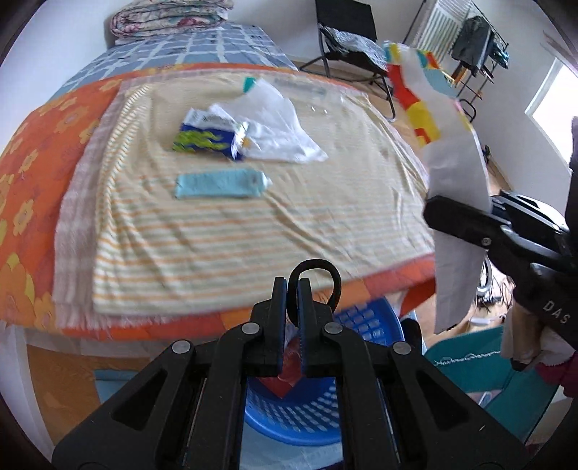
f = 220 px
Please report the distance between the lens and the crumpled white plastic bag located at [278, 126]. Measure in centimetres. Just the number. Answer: 31.2
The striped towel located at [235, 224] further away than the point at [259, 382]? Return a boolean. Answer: False
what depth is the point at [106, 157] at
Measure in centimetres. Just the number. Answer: 21.5
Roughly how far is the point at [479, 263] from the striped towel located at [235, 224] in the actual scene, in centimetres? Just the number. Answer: 21.7
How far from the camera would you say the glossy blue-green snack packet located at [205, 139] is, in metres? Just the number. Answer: 0.255
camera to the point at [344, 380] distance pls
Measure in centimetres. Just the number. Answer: 5.3
